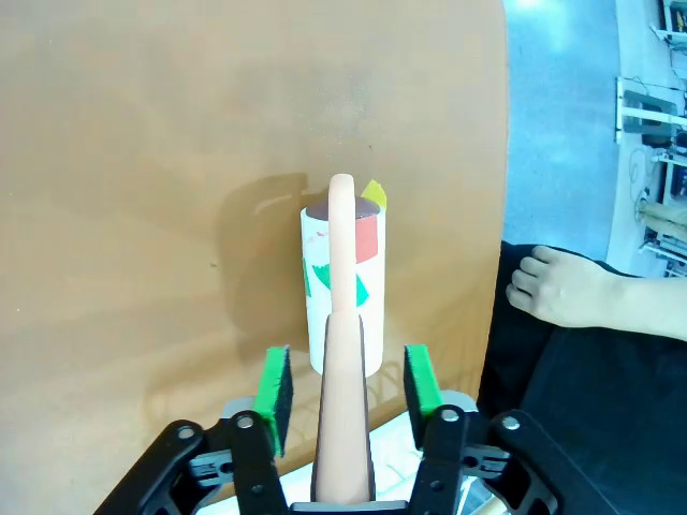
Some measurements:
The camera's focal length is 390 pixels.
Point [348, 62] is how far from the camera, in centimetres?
About 21 centimetres.
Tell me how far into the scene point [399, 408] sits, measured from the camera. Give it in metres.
About 0.34 metres.
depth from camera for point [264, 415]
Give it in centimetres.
About 11 centimetres.
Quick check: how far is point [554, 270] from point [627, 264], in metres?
About 3.17 metres.
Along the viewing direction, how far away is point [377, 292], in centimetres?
About 20 centimetres.
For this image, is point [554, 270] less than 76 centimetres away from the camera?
Yep.
